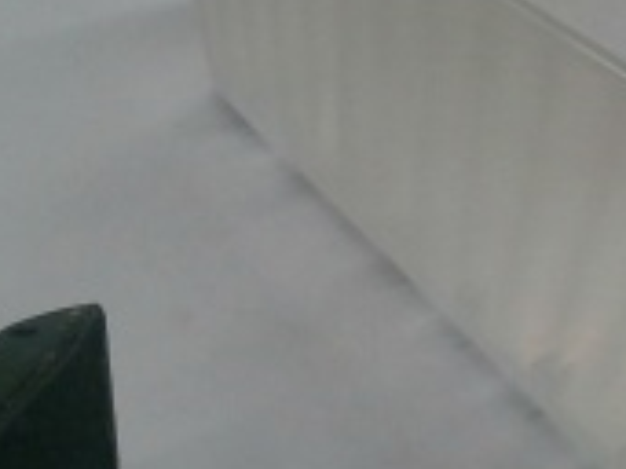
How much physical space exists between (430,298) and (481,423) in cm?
3.5

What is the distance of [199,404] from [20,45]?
0.550 ft

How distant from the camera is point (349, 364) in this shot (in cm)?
19.0

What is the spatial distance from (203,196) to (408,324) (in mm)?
73

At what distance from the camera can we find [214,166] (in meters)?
0.242

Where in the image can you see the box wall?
(598, 214)

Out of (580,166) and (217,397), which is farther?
(217,397)

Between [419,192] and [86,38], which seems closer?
[419,192]

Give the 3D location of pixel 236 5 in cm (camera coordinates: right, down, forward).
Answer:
(-2.0, -6.0, 21.7)

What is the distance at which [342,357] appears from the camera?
0.629ft

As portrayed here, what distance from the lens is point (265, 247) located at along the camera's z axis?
0.715ft

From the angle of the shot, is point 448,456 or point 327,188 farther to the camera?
point 327,188

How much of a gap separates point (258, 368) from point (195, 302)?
0.088ft

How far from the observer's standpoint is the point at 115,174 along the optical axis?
239 mm

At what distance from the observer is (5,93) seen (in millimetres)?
267

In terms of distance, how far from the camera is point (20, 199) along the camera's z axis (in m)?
0.230

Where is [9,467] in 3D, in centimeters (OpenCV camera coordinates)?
(-2.8, 2.2, 7.3)

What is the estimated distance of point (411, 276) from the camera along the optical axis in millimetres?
199
